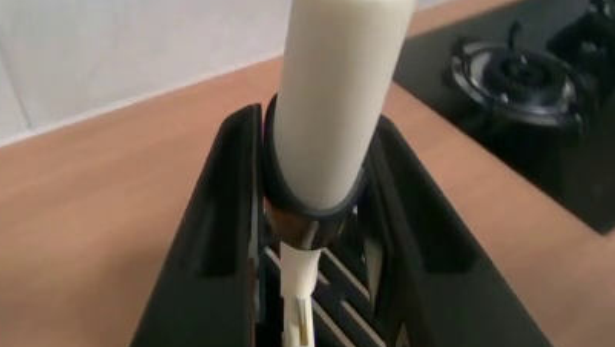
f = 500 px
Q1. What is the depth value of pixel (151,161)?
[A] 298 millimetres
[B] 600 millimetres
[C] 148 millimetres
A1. B

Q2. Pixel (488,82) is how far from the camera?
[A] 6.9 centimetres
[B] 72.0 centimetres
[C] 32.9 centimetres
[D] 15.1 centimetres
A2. B

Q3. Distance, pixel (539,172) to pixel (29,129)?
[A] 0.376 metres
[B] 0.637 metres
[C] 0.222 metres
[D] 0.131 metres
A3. B

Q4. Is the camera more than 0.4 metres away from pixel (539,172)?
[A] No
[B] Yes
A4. B

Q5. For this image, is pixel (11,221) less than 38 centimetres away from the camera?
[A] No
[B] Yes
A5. A

